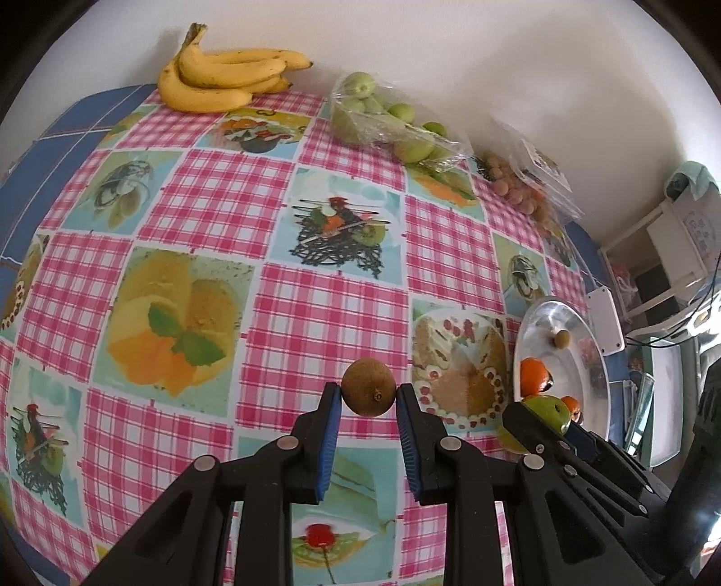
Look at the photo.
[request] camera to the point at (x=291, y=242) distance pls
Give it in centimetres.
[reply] 21.4
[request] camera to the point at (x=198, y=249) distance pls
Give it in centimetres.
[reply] 18.2
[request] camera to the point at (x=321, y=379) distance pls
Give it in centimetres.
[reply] 18.4
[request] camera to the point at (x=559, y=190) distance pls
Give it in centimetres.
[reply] 31.2
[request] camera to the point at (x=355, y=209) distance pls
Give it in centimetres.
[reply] 24.9
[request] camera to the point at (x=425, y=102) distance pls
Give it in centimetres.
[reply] 32.7
